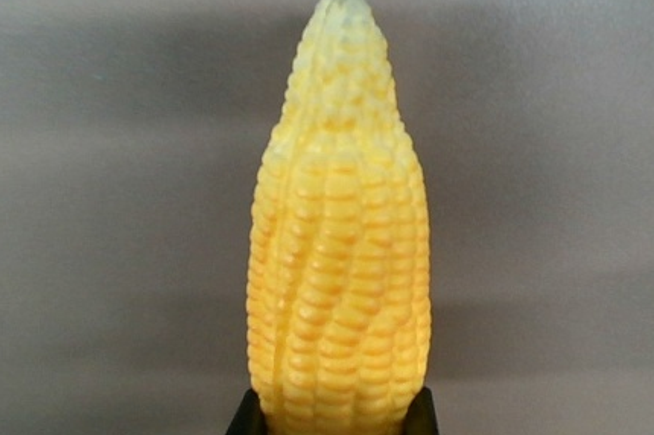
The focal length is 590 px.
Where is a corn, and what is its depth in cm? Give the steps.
Pixel: (338, 311)
Edges: (248, 278), (428, 278)
Apparent span = 428 - 248 = 180 px
Actual span: about 4.2 cm
Depth = focal length * actual span / apparent span = 590 * 4.2 / 180 = 13.8 cm
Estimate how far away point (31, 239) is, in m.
0.187
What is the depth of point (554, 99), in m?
0.163
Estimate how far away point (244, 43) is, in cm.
16.3
